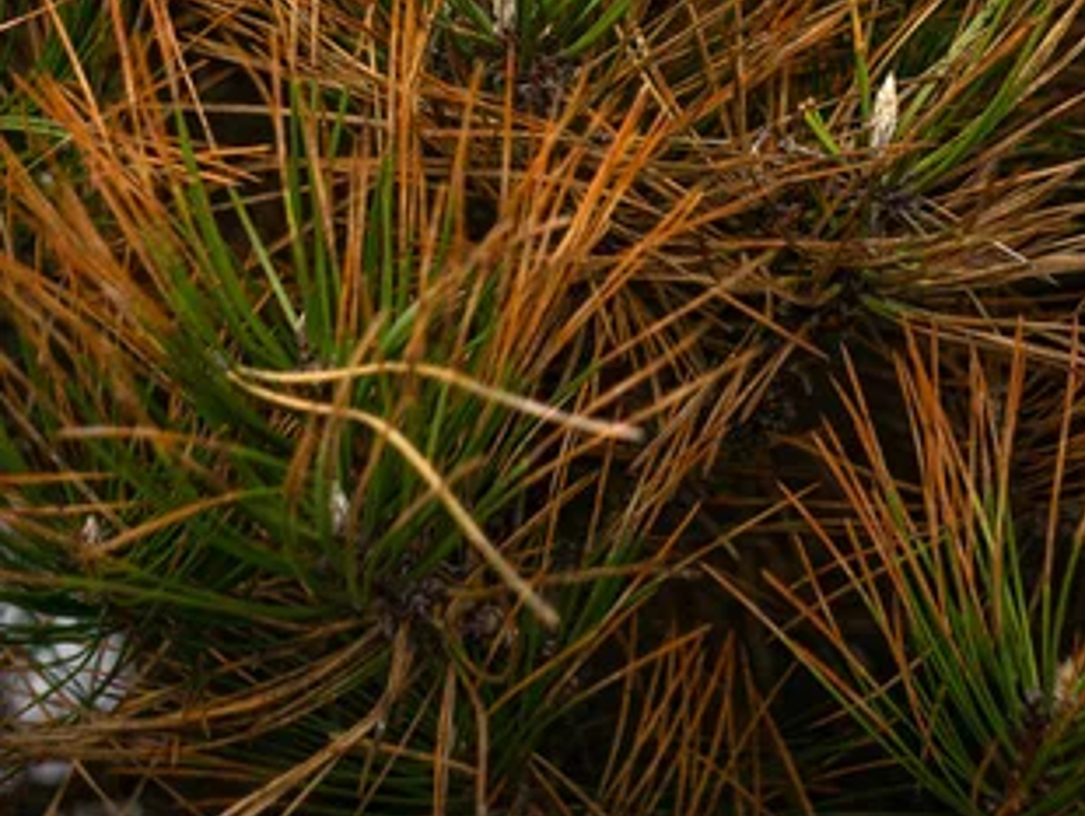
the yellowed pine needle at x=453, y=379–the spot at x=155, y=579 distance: 20 centimetres
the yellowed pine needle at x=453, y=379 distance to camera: 94 centimetres
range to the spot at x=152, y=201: 106 centimetres
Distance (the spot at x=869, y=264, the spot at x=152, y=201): 23 centimetres
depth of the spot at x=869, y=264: 116 centimetres
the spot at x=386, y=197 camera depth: 106 centimetres
